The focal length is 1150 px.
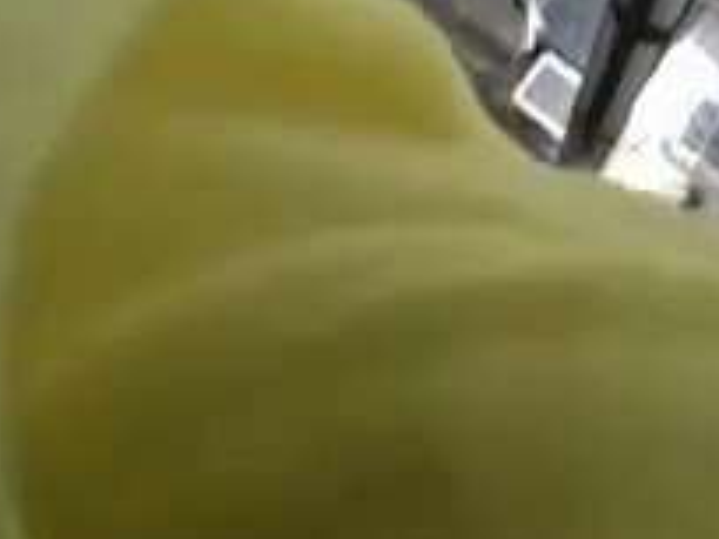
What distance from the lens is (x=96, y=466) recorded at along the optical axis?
0.225 ft

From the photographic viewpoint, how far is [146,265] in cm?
7.2

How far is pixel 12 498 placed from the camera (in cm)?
6.3

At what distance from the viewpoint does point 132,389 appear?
0.070 metres

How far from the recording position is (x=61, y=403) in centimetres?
6.8

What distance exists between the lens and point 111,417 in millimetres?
69
